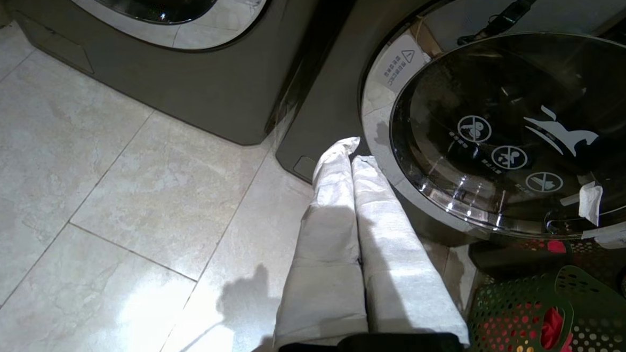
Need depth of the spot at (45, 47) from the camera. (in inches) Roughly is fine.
Looks like 37 in.

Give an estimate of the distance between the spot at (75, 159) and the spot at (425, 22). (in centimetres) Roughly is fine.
Around 93 cm.

